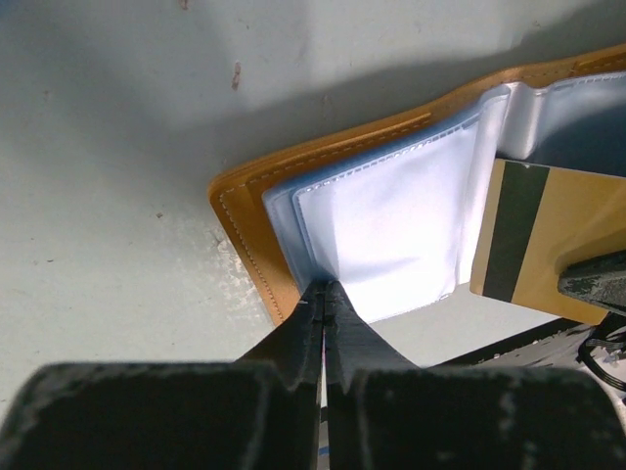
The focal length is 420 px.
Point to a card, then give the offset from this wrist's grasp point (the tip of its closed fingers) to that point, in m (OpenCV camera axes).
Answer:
[587, 220], offset (0.086, -0.024, -0.016)

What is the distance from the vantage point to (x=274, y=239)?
12.6 centimetres

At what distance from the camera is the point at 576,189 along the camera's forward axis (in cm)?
12.7

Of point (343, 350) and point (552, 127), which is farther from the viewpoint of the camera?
point (552, 127)

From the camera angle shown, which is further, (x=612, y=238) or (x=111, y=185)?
(x=612, y=238)

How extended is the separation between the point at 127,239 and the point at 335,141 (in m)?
0.06

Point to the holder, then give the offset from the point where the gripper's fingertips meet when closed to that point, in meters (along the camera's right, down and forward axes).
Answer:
(248, 210), offset (-0.021, -0.026, -0.034)

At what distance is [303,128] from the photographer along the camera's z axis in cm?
10.4

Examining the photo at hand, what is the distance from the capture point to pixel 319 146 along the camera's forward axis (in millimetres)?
107

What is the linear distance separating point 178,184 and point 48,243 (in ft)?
0.12

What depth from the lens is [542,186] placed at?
0.426 ft

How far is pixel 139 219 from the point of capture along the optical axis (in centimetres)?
10.9

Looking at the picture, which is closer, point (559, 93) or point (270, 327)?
point (559, 93)

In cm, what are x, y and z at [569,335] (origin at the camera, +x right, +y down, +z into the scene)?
(19.4, 7.6, 30.9)

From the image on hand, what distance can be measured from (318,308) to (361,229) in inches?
1.14

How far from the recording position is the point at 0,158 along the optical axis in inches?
3.42

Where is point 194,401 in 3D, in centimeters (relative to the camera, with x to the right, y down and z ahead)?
(-0.9, 1.3, 3.3)

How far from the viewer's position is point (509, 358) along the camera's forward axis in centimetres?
30.1

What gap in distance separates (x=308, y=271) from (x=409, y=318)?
3.58 inches
